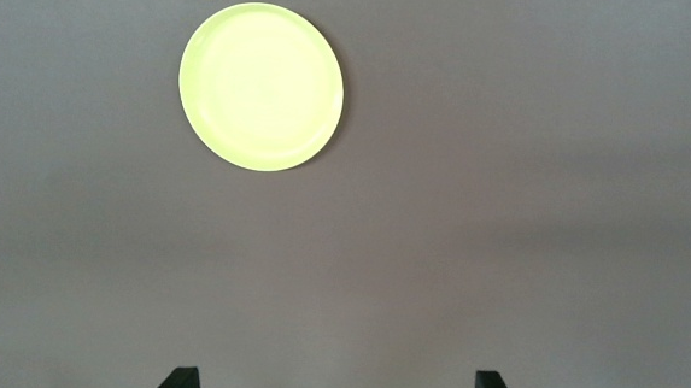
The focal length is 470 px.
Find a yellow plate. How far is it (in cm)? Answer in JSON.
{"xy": [262, 83], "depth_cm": 53.8}
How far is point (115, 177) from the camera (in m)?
0.581
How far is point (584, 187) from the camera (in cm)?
57.0
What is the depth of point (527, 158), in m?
0.560
